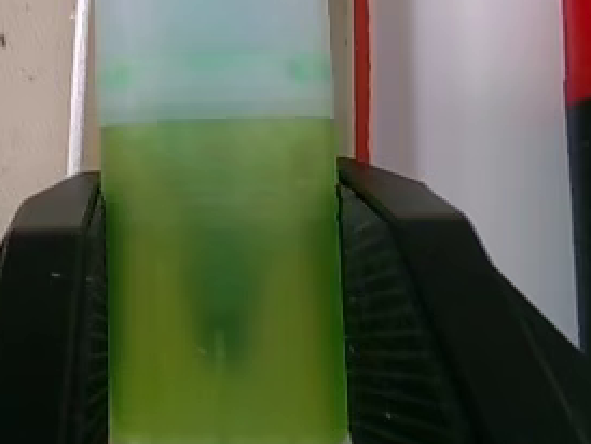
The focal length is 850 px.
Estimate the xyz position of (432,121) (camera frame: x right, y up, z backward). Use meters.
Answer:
(0.020, 0.015, -0.130)

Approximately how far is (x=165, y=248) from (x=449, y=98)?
2.30 inches

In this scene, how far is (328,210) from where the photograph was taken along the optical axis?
9.3 cm

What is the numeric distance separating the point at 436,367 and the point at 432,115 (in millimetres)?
69

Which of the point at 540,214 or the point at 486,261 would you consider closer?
the point at 486,261

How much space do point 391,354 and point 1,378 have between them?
33mm

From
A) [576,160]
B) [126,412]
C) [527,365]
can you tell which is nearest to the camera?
[527,365]

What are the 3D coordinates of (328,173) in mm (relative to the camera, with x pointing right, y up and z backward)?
(3, 5, -93)

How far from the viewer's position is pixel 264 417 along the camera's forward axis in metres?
0.091

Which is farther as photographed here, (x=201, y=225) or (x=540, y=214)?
(x=540, y=214)

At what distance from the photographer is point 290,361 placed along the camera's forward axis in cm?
9.1

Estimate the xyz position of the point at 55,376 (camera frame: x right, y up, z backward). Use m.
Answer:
(-0.018, -0.012, -0.064)

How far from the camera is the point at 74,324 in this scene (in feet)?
0.220

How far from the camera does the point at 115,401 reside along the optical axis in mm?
92

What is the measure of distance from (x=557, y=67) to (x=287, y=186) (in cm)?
6.0

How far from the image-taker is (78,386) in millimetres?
64

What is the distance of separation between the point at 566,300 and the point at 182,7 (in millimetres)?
72

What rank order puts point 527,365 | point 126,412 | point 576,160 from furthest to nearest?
point 576,160
point 126,412
point 527,365

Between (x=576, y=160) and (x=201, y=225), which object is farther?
(x=576, y=160)

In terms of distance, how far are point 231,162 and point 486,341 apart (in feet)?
0.110

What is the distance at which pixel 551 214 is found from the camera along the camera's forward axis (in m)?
0.131

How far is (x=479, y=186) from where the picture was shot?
130mm

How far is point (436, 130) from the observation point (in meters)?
0.130
